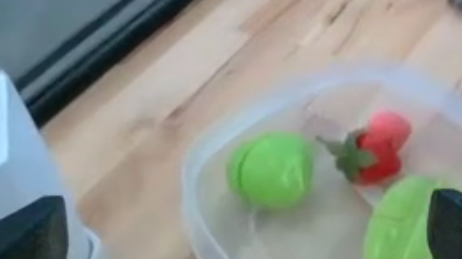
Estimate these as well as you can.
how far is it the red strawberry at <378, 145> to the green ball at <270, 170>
7.0 cm

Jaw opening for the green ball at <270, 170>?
5.0 cm

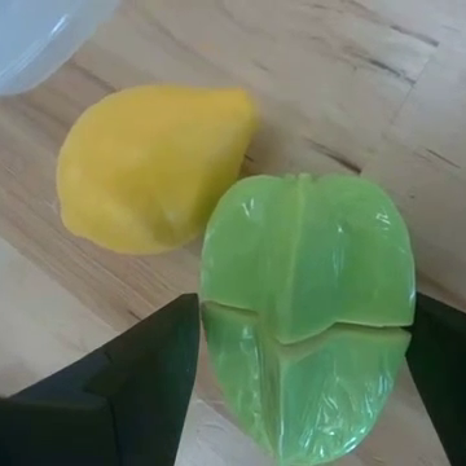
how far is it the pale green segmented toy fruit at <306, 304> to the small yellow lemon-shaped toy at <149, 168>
4.8 cm

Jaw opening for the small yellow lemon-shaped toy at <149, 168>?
4.7 cm

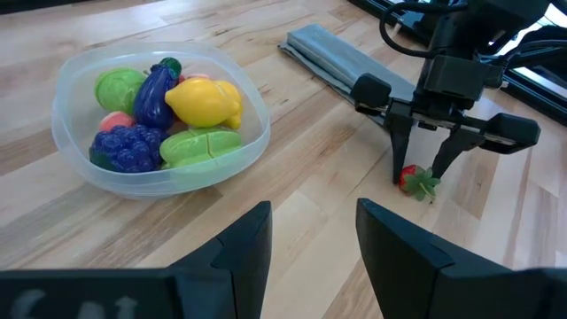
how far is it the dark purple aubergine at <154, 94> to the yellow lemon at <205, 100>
4.5 cm

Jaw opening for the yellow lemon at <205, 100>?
4.7 cm

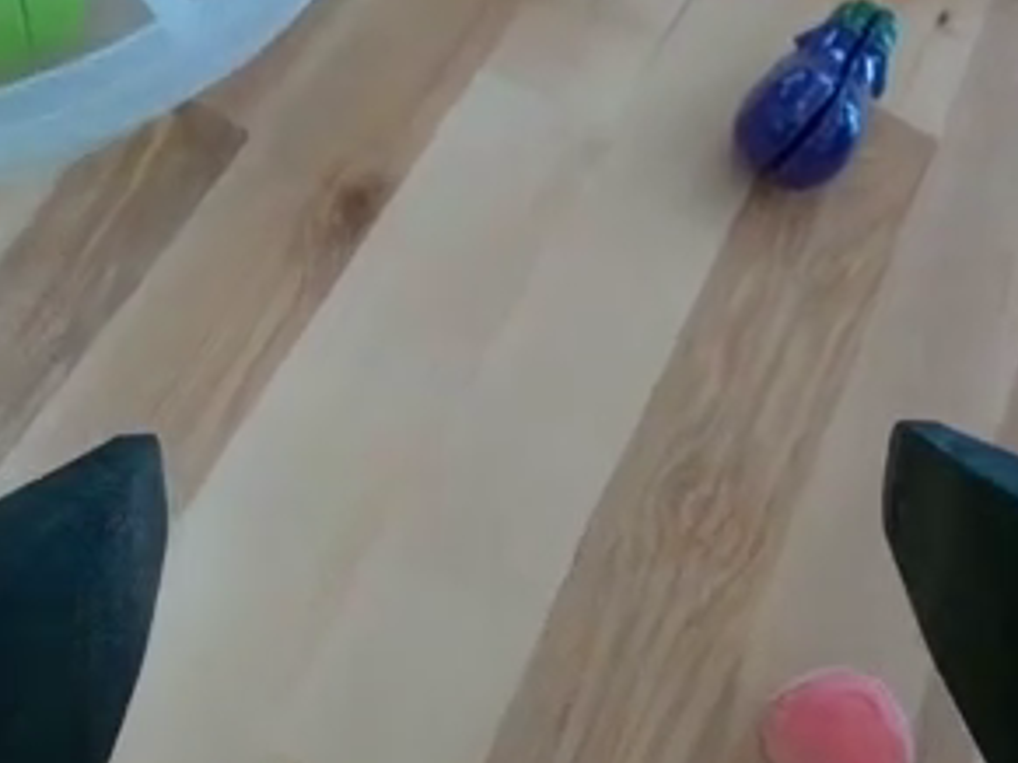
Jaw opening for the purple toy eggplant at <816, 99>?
3.0 cm

